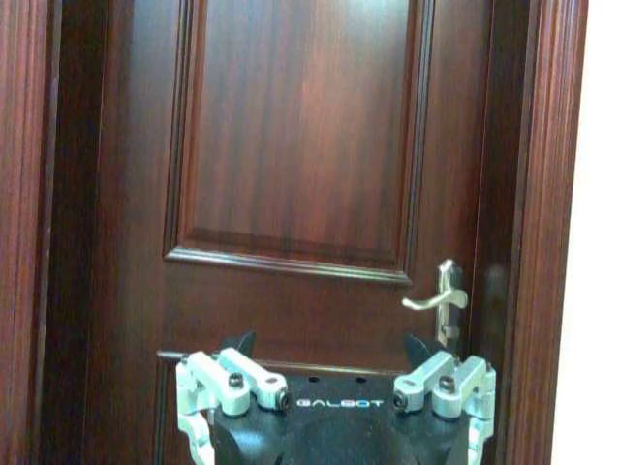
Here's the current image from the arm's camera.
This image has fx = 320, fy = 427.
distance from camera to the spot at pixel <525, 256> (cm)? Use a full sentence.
The spot at pixel <525, 256> has a depth from the camera of 48.6 cm.

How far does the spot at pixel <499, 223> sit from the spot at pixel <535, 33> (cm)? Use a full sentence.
The distance separating the spot at pixel <535, 33> and the spot at pixel <499, 223> is roughly 22.8 cm.

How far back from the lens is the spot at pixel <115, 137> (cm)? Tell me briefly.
The depth of the spot at pixel <115, 137> is 53.8 cm.

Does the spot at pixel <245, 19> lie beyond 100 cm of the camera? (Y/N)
N

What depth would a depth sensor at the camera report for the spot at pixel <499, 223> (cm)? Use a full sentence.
Looking through the camera, the spot at pixel <499, 223> is about 53.1 cm away.

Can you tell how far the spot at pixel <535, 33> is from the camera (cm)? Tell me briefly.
The depth of the spot at pixel <535, 33> is 50.0 cm.

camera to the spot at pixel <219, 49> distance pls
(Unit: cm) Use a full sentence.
From where the picture was taken, the spot at pixel <219, 49> is about 55.8 cm away.

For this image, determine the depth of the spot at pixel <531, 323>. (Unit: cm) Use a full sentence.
The camera depth at the spot at pixel <531, 323> is 48.0 cm.

